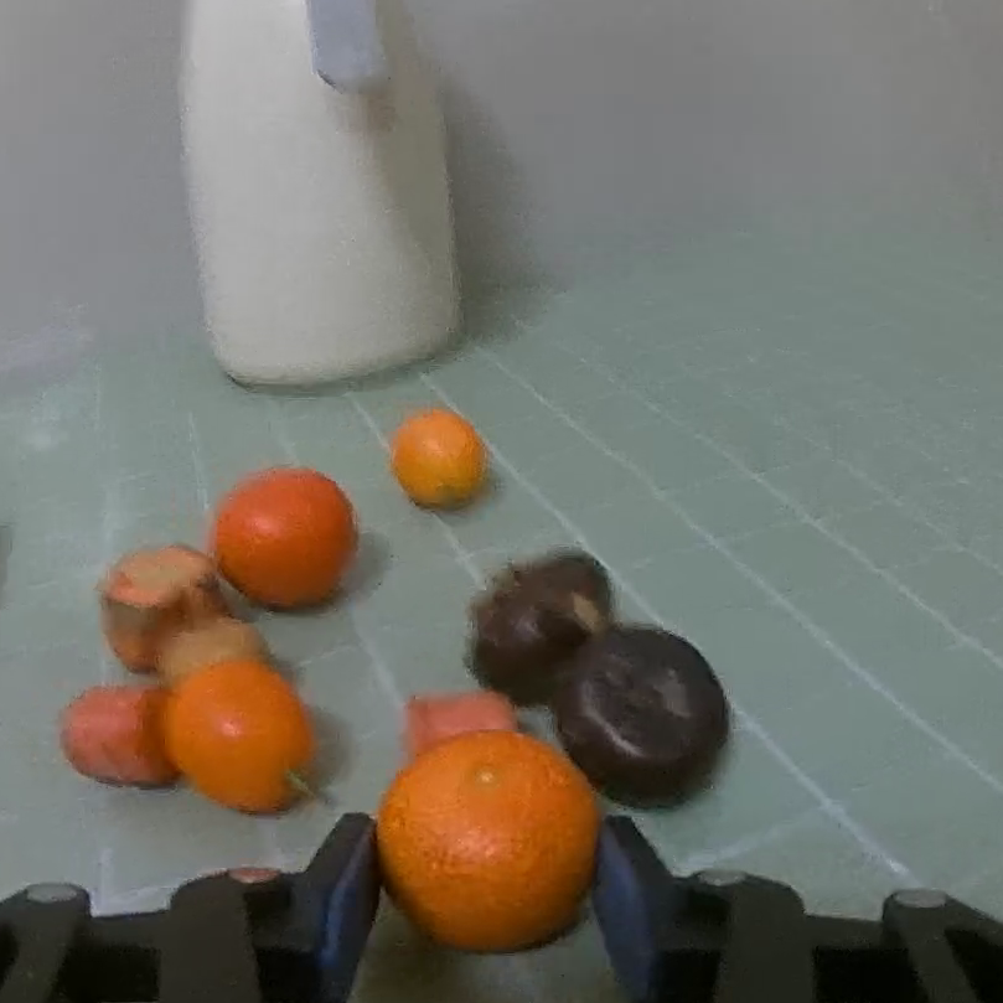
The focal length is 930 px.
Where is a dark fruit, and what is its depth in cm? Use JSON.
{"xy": [641, 708], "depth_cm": 18.5}
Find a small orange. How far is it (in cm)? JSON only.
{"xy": [490, 826], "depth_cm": 13.0}
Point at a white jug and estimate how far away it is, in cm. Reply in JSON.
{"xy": [290, 300], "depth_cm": 40.2}
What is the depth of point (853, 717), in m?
0.209
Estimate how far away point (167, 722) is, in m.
0.188
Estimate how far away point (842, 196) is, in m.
0.622
